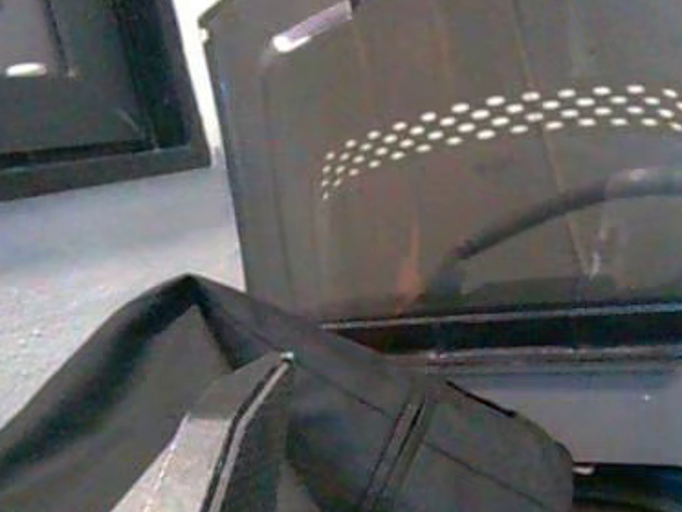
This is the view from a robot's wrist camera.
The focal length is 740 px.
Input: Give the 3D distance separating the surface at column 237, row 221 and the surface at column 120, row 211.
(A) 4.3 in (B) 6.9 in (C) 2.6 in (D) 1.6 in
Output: B
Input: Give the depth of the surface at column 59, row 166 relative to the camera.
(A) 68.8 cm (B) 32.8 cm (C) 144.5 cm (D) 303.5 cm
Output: A
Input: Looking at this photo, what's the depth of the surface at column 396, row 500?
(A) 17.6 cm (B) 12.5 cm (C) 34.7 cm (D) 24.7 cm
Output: C
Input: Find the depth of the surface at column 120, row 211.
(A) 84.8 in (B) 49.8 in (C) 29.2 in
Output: C
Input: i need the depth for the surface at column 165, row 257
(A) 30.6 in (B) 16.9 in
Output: A
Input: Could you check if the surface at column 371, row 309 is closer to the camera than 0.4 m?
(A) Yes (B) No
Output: B
